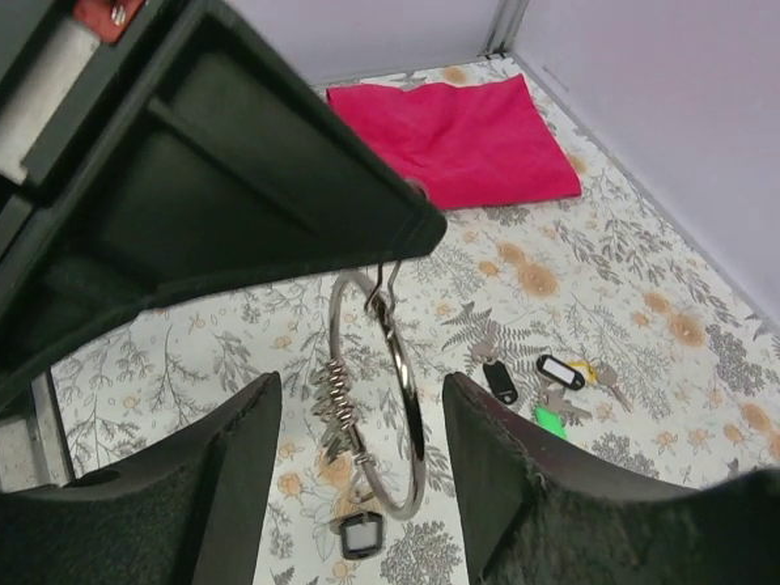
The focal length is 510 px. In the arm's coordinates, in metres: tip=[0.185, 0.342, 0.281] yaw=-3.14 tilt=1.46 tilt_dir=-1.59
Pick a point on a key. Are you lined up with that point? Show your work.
Key: at (606, 376)
Going straight down, the gripper lands at: (308, 548)
Offset right in the image ≈ 0.282 m
Offset up in the image ≈ 0.165 m
Image right, in the arm's axes = (cos(yaw), sin(yaw)) = (cos(-3.14), sin(-3.14)) = (-1.000, -0.002)
Image up, in the arm's axes = (-sin(yaw), cos(yaw)) = (0.002, -1.000)
Move = offset right × image right + offset up × image up = 0.282 × (-1.000, -0.002) + 0.165 × (0.002, -1.000) = (-0.282, -0.166) m
Goal = tip + move = (0.185, 0.342) + (-0.282, -0.166) = (-0.097, 0.176) m
Length of the move = √((-0.282)² + (-0.166)²) = 0.327 m
Lined up (within 0.02 m)? 0.327 ≥ 0.02, so no
